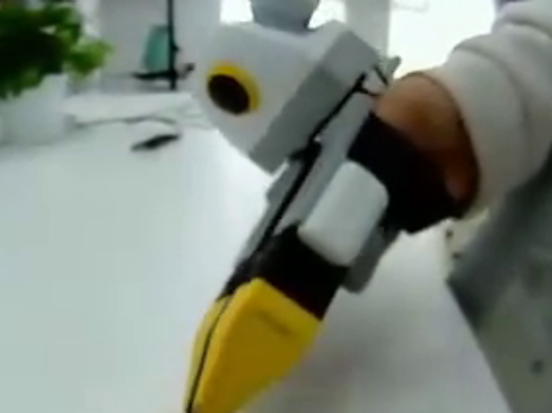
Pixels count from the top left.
How far is point (159, 388) to point (122, 98) in inches? Return JSON. Answer: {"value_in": 59}
How far is point (382, 45) to point (388, 49) in inches? Return JSON. Answer: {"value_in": 4}
How far is point (169, 300) to point (392, 282) in inches? Return JSON. Answer: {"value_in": 6}
